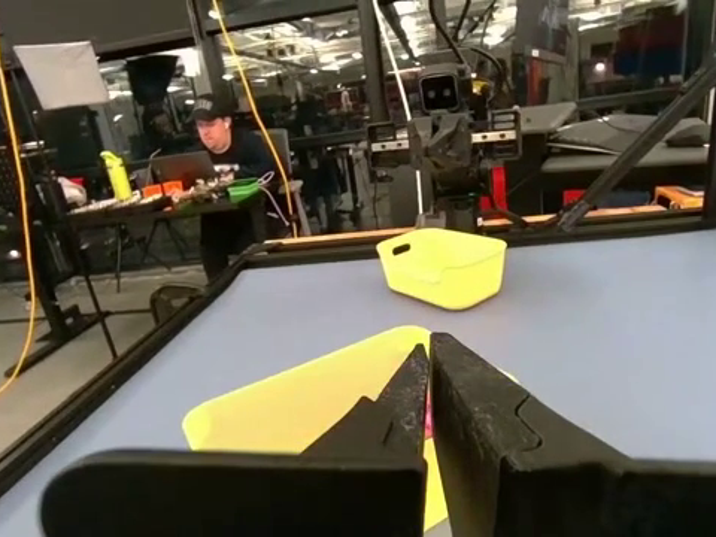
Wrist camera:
### The surface at 412,433 or the person near 211,142: which one is nearer the camera?
It looks like the surface at 412,433 is nearer.

### please estimate depth for the surface at 543,290
Its depth is about 0.57 m.

### Tell which is farther away: the surface at 266,106 or the surface at 127,196.
That's the surface at 266,106.

### Depth comparison between the surface at 14,236 and the surface at 585,446: which is farther?
The surface at 14,236.

### What depth does the camera see the surface at 24,487 at?
0.37 m from the camera.

